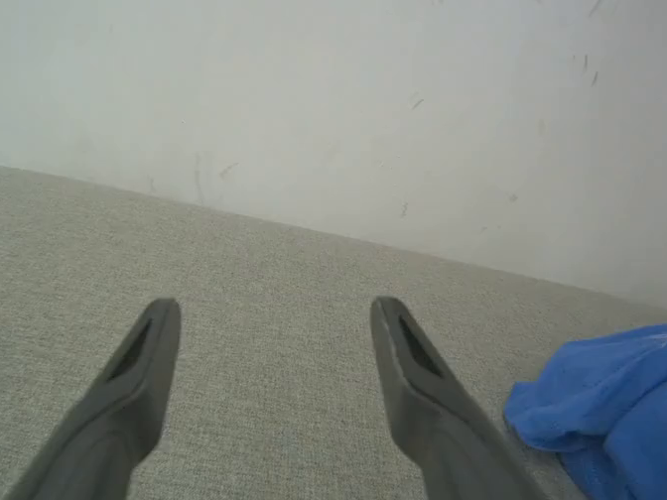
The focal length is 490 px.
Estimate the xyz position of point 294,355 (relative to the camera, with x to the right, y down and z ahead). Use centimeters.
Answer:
(-2.4, 6.4, 28.8)

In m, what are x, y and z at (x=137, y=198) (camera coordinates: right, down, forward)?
(-0.186, -0.049, 0.452)

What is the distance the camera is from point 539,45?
540mm

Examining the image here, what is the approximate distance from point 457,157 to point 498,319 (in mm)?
262

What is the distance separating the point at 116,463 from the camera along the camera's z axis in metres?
0.068

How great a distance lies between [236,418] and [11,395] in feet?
0.358

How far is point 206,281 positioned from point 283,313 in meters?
0.060

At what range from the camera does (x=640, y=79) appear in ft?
1.831

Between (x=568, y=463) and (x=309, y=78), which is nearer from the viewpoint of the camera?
(x=568, y=463)

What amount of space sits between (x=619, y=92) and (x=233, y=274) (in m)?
0.482

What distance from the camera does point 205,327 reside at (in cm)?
29.0

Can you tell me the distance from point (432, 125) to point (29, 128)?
1.599ft

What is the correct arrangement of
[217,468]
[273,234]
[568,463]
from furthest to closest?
1. [273,234]
2. [568,463]
3. [217,468]

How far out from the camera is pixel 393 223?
2.094 feet

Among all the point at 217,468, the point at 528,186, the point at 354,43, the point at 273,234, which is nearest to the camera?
the point at 217,468

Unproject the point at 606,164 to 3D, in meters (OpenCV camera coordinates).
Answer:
(0.324, -0.101, 0.602)

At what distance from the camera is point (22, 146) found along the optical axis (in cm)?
58.5

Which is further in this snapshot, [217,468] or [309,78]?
[309,78]

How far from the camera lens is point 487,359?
13.22 inches

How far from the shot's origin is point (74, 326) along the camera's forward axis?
0.265 m

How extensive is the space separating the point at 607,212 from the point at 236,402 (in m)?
0.565

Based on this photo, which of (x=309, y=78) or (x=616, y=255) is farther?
(x=616, y=255)

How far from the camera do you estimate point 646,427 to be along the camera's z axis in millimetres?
209
